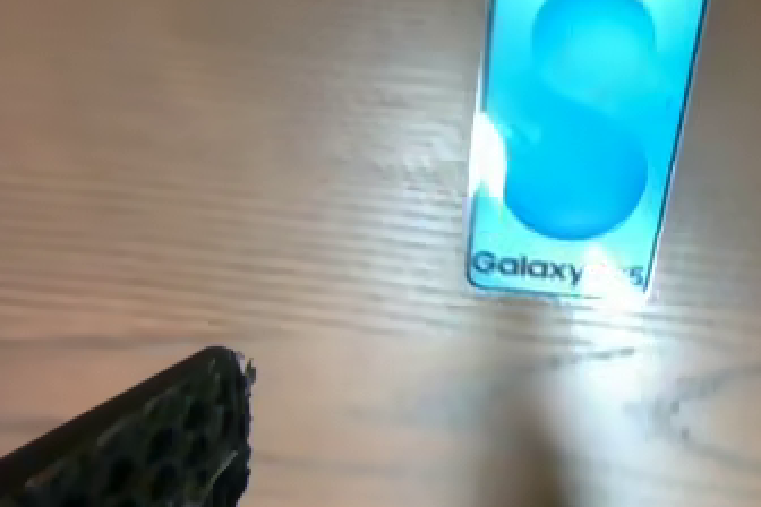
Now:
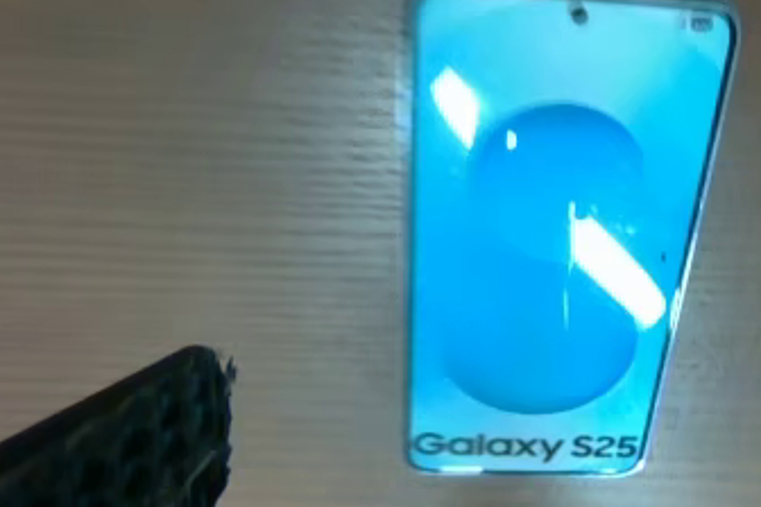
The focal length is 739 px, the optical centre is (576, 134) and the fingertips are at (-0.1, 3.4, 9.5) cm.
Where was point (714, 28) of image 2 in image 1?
out of view
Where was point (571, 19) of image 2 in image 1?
out of view
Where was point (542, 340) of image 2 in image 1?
[575, 174]
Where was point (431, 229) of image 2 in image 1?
[500, 76]
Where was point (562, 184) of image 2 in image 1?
[595, 46]
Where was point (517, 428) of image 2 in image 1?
[552, 252]
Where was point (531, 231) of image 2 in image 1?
[572, 83]
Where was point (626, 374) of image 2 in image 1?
[637, 207]
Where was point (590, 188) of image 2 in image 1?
[614, 51]
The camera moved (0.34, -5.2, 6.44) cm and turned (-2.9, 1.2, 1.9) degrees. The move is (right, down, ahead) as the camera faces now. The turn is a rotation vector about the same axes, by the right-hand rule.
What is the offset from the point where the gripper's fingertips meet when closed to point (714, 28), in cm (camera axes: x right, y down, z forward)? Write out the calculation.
Same point in image 1: out of view, so can't triangulate
Depth ≈ 15.6 cm
Right of the camera = (x − centre x) × depth ÷ focal length = (714 − 576) × 15.6 ÷ 739 = 2.9 cm
Down from the camera = (y − centre y) × depth ÷ focal length = (28 − 134) × 15.6 ÷ 739 = -2.2 cm
From the fingertips = (right, down, depth) − fingertips = (2.9, -2.2, 15.6) − (-0.1, 3.4, 9.5) = (3.0, -5.6, 6.1) cm
Between the fingers? no
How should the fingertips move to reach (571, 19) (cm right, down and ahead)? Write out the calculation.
Same point in image 1: out of view, so can't triangulate
Depth ≈ 15.2 cm
Right of the camera = (x − centre x) × depth ÷ focal length = (571 − 576) × 15.2 ÷ 739 = -0.1 cm
Down from the camera = (y − centre y) × depth ÷ focal length = (19 − 134) × 15.2 ÷ 739 = -2.4 cm
From the fingertips = (right, down, depth) − fingertips = (-0.1, -2.4, 15.2) − (-0.1, 3.4, 9.5) = (0.0, -5.8, 5.7) cm
Between the fingers? no
